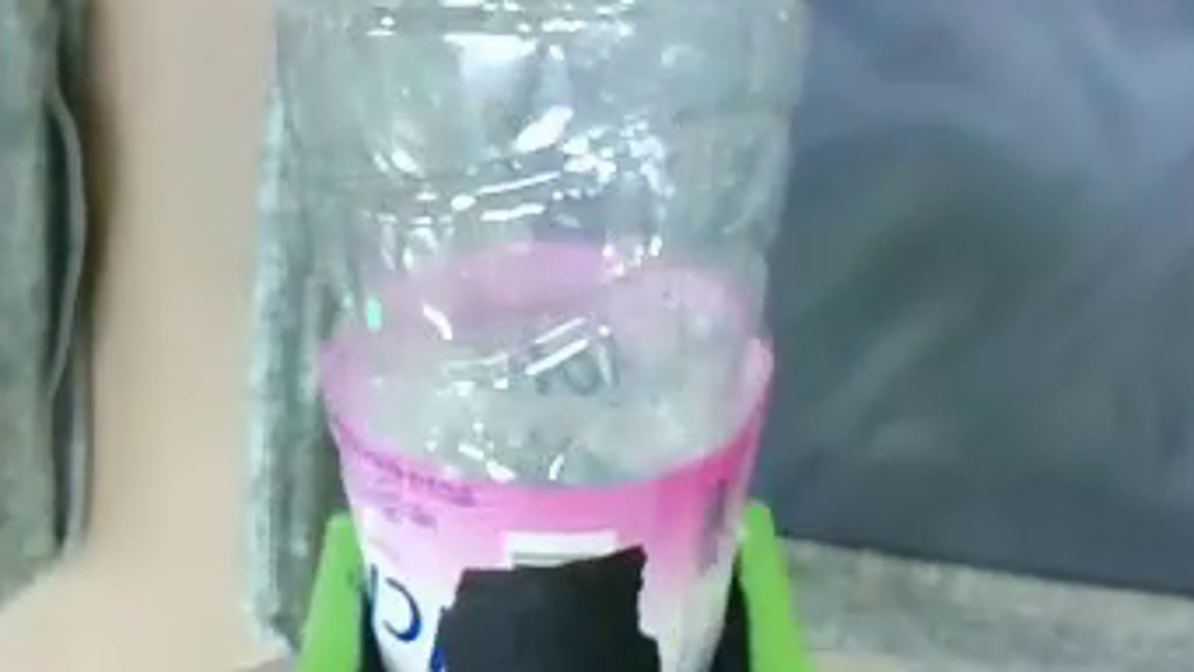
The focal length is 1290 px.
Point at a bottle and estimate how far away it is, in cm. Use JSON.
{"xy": [540, 8], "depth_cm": 9.4}
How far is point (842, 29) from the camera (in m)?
0.287
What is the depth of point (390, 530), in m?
0.108
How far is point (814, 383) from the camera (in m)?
0.308
